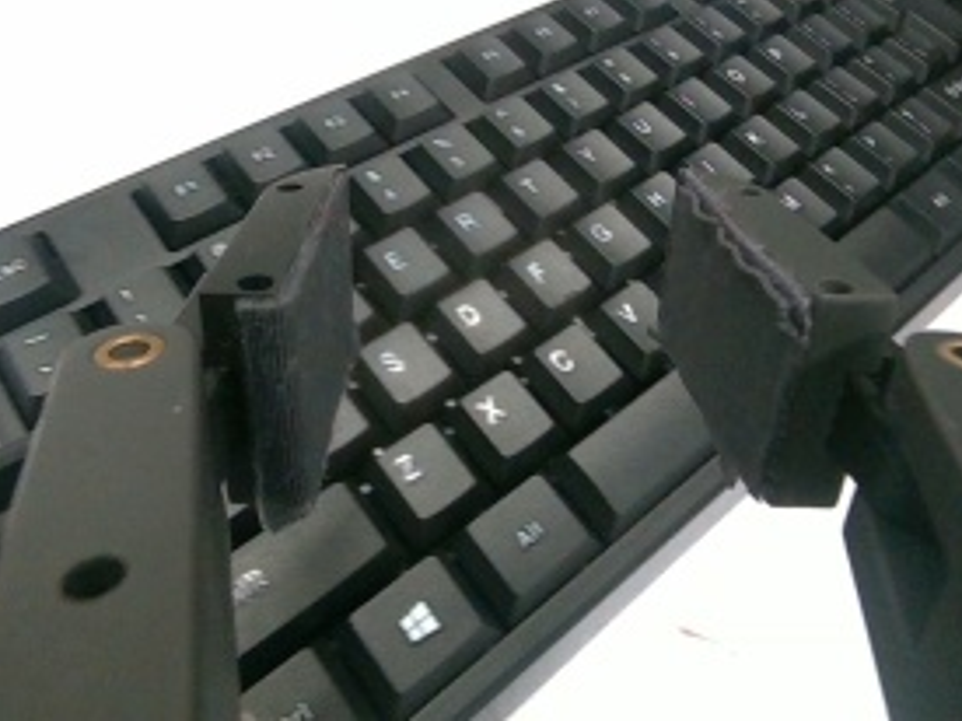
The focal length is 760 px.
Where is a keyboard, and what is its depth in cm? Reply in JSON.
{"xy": [785, 64], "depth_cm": 21.1}
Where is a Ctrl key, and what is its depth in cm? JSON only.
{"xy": [418, 631], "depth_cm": 12.0}
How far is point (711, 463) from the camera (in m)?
0.147
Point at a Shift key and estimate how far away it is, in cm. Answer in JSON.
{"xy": [306, 572], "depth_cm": 12.2}
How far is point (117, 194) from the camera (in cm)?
16.2
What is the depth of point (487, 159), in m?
0.176
